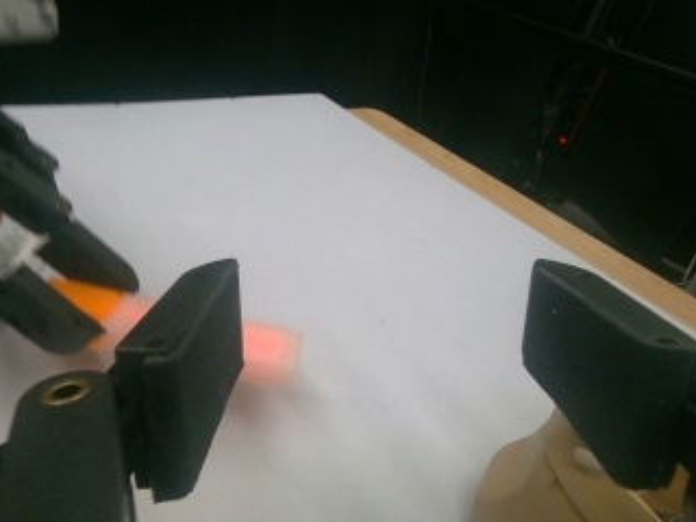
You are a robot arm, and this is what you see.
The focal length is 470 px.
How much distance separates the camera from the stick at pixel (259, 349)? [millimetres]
The camera is 195 mm from the stick at pixel (259, 349).
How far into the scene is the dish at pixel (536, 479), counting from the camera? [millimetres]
Its depth is about 160 mm.
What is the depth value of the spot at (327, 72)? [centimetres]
I'd estimate 124.6 cm.
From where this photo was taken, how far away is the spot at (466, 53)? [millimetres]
The depth is 1382 mm.
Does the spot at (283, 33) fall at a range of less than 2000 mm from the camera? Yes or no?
yes
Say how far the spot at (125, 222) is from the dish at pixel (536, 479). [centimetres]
~27.3 cm
